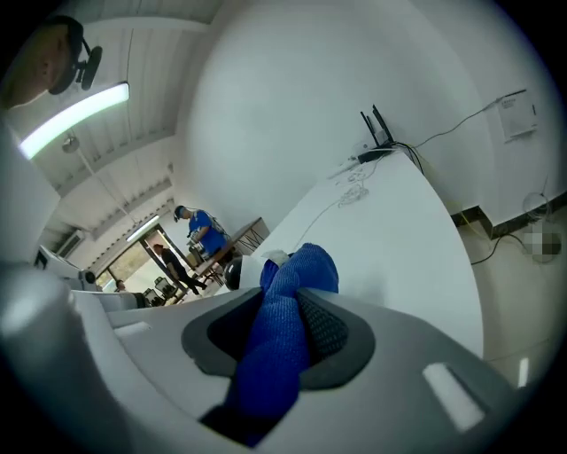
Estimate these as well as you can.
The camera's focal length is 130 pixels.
**Between the spot at column 166, row 148 and the spot at column 392, row 164, which is nearer the lens? Return JSON.**
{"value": "spot at column 392, row 164"}

**Which one's nearer, the spot at column 246, row 252 or the spot at column 316, row 211? Return JSON.**
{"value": "spot at column 316, row 211"}

**Can you tell how far the spot at column 182, row 185 is from the camera? Answer in centimeters. Roughly is fine. Return JSON.**
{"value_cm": 252}

**Depth comparison between the spot at column 300, row 139 and the spot at column 290, row 291: which is farther? Return JSON.**
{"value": "spot at column 300, row 139"}

**In three-dimensional space, how far apart are the spot at column 246, row 252 and the spot at column 182, row 185? Answer in centimeters. Roughly is fine. Return JSON.**
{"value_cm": 209}

